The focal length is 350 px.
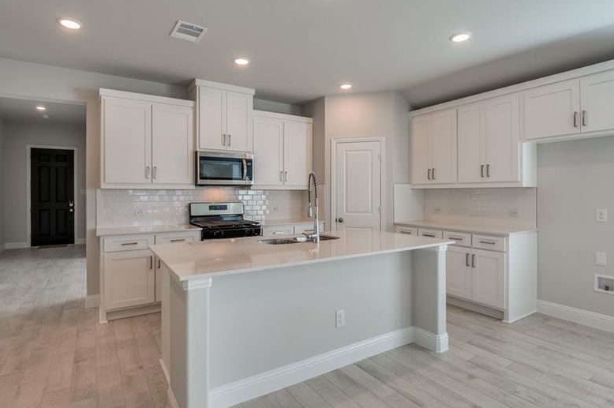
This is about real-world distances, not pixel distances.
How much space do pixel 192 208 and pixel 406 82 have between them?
3036mm

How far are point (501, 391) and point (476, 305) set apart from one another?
168cm

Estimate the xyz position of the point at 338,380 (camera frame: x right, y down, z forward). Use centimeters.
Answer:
(21, 120, 238)

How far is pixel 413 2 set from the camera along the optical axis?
2.54 meters

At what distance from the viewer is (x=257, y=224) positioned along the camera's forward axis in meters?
4.27

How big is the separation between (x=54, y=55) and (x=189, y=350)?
3265mm

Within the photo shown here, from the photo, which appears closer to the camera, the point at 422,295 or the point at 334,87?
the point at 422,295

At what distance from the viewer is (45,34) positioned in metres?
2.86

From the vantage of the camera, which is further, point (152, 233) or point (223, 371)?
point (152, 233)

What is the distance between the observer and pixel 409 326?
3.01 metres

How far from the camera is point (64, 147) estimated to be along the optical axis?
7.78 m

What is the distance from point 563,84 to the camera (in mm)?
3369

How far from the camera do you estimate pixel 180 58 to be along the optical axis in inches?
136

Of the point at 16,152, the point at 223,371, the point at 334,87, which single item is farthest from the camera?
the point at 16,152

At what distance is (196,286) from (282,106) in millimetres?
4037

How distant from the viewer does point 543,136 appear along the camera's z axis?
351 cm

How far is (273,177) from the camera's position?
4803mm

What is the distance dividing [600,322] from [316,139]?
370cm

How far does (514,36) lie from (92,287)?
15.9 feet

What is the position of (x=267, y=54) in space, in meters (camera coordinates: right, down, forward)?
(-0.38, -1.44, 3.41)

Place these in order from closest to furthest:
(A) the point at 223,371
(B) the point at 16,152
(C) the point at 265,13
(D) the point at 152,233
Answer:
(A) the point at 223,371 → (C) the point at 265,13 → (D) the point at 152,233 → (B) the point at 16,152

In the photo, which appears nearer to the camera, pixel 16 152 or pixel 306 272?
pixel 306 272

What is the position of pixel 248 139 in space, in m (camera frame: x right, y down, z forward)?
(-0.75, -0.82, 4.44)
